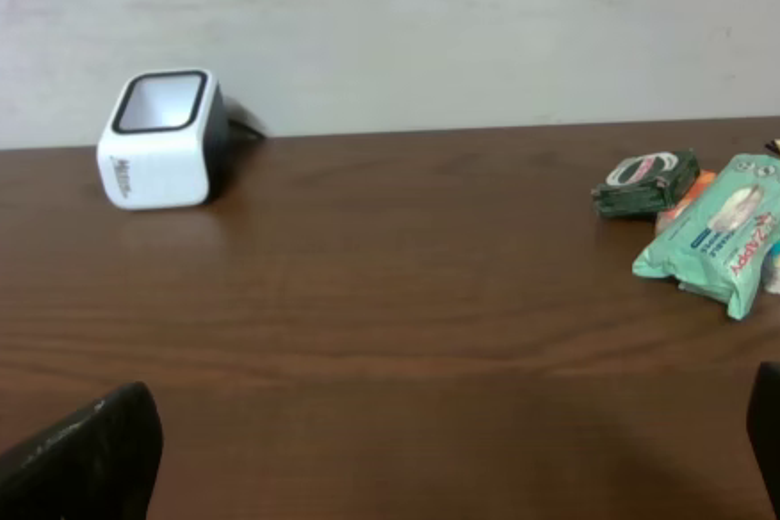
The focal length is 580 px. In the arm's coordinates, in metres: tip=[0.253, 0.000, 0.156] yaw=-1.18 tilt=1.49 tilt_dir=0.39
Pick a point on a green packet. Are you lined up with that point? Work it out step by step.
Green packet: pixel (764, 198)
Going straight down, the gripper lands: below the picture
Offset right in the picture ≈ 0.198 m
Offset up in the picture ≈ 0.258 m
Picture right, in the arm's axes = (cos(yaw), sin(yaw)) = (cos(-1.18), sin(-1.18)) = (0.381, -0.925)
Picture up, in the arm's axes = (-sin(yaw), cos(yaw)) = (0.925, 0.381)
Move = offset right × picture right + offset up × picture up = 0.198 × (0.381, -0.925) + 0.258 × (0.925, 0.381) = (0.314, -0.085) m
Target = tip + move = (0.253, 0.000) + (0.314, -0.085) = (0.567, -0.085) m
Distance to move = √(0.314² + (-0.085)²) = 0.325 m
Lined up (within 0.02 m)? 0.325 ≥ 0.02, so no
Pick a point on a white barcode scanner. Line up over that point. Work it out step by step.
White barcode scanner: pixel (164, 141)
Going straight down, the gripper lands: below the picture
Offset right in the picture ≈ -0.232 m
Offset up in the picture ≈ 0.369 m
Picture right, in the arm's axes = (cos(yaw), sin(yaw)) = (cos(-1.18), sin(-1.18)) = (0.381, -0.925)
Picture up, in the arm's axes = (-sin(yaw), cos(yaw)) = (0.925, 0.381)
Move = offset right × picture right + offset up × picture up = -0.232 × (0.381, -0.925) + 0.369 × (0.925, 0.381) = (0.253, 0.355) m
Target = tip + move = (0.253, 0.000) + (0.253, 0.355) = (0.506, 0.355) m
Distance to move = √(0.253² + 0.355²) = 0.436 m
Lined up before moving (within 0.02 m)? 0.436 ≥ 0.02, so no
